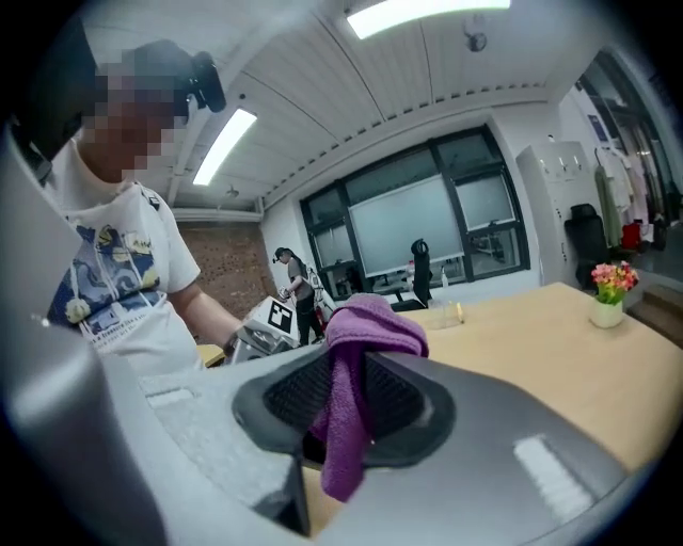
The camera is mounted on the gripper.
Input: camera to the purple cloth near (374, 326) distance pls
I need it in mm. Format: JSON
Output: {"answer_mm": 99}
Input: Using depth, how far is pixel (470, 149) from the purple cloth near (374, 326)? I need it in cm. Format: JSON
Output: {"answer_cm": 295.5}
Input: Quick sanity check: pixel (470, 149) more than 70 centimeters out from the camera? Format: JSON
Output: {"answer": true}
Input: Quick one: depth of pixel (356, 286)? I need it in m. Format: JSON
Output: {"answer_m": 2.856}
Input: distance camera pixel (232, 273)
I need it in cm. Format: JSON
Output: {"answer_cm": 264.5}
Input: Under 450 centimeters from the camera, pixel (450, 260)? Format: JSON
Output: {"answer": true}
